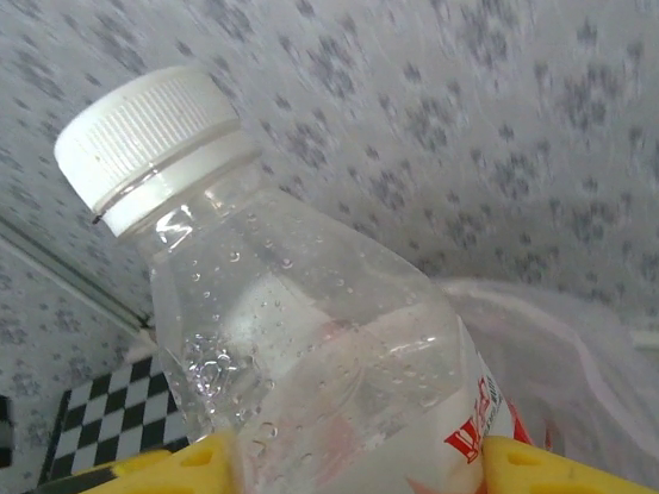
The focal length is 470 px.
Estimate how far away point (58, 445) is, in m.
0.692
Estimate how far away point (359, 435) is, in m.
0.073
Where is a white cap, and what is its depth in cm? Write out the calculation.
Location: (165, 130)
Endpoints: (74, 186), (226, 100)
Size in pixels = sqrt((226 - 74)**2 + (186 - 100)**2) = 175 px
Actual size ~ 3.2 cm
Distance = focal length * actual size / size in pixels = 470 * 3.2 / 175 = 8.6 cm
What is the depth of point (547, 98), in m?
0.329
